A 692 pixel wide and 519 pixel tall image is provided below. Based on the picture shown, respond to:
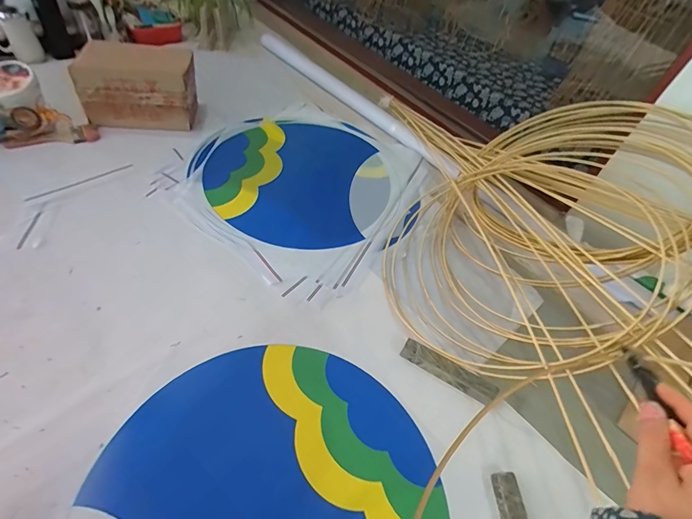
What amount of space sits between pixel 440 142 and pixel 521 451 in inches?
32.37

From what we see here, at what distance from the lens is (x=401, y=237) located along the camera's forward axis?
2.882 ft

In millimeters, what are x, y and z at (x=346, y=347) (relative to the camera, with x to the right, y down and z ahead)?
(0, 164, 688)

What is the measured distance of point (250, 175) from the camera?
3.137 feet

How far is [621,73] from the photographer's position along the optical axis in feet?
4.437

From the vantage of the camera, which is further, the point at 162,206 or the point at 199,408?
the point at 162,206

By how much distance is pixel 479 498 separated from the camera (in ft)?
1.849

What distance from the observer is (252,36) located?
4.757 ft

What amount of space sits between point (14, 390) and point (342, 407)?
0.499 m

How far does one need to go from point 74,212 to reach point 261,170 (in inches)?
16.61

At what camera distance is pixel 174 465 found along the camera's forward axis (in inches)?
21.26

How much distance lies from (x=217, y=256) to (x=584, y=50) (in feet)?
5.405

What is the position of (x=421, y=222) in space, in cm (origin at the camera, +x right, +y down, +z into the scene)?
(18.6, -9.2, 91.8)

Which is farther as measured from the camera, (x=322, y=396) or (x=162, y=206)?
(x=162, y=206)

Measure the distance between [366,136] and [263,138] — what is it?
0.313 meters

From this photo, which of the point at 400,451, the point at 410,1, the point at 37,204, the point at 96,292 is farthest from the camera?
the point at 410,1

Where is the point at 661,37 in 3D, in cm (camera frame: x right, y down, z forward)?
(104.4, -73.4, 122.7)

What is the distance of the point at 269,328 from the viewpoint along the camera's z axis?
2.219 feet

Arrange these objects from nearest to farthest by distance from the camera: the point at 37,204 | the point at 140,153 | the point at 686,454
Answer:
1. the point at 686,454
2. the point at 37,204
3. the point at 140,153

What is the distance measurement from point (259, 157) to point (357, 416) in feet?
2.338

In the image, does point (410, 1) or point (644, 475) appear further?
point (410, 1)

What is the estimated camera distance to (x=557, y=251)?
73.3 cm

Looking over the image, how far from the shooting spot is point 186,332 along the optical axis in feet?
2.151
